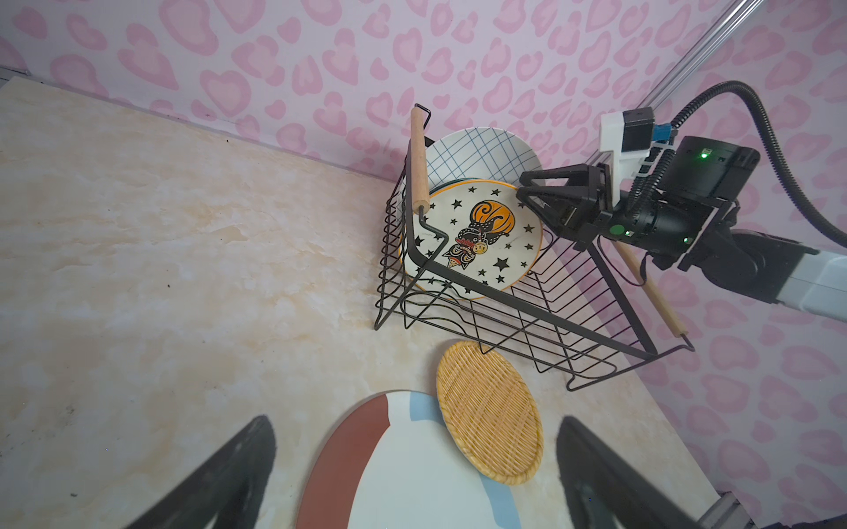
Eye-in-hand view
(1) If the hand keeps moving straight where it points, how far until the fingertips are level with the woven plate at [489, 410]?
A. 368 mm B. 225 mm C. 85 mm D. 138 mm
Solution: B.
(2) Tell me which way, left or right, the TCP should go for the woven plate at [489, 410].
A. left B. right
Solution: B.
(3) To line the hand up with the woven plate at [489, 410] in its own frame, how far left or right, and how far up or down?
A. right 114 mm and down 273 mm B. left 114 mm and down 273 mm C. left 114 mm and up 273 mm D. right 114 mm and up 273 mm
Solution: A.
